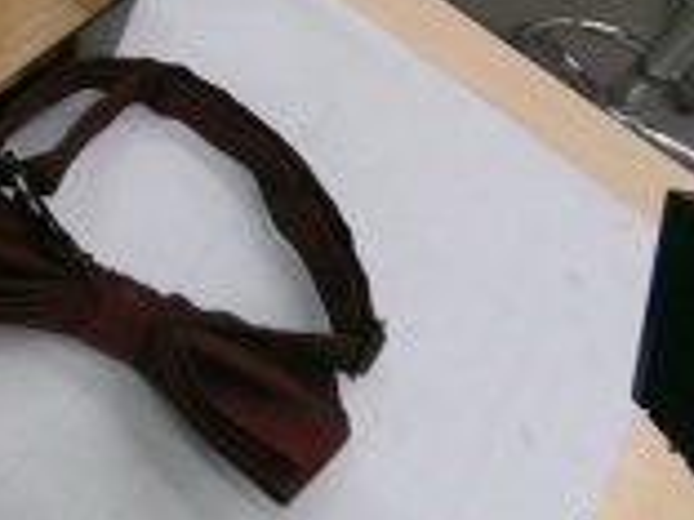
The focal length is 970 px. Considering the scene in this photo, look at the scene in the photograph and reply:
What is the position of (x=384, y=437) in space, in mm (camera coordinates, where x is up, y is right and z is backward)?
(-46, 8, -260)

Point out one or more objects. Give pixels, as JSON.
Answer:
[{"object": "dark red bow tie", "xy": [166, 313]}]

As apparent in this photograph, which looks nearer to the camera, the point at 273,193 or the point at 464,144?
the point at 273,193

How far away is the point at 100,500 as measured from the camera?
0.216 metres

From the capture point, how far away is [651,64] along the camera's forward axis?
4.138ft

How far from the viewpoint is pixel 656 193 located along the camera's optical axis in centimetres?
40.7

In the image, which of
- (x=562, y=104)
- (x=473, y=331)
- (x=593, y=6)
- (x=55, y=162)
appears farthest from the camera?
(x=593, y=6)

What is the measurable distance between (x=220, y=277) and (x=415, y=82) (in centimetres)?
12.2

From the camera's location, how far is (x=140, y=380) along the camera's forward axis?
23.7 cm

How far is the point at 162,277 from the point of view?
0.257m

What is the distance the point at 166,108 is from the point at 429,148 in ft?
0.305

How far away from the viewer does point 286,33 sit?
336 mm

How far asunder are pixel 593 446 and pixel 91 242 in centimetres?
15.1

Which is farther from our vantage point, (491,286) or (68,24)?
(491,286)

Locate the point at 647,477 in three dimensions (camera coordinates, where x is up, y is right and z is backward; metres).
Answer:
(-0.063, 0.085, -0.309)

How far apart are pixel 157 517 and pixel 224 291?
0.219 ft

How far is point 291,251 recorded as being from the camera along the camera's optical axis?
0.919 feet

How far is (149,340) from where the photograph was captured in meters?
0.227
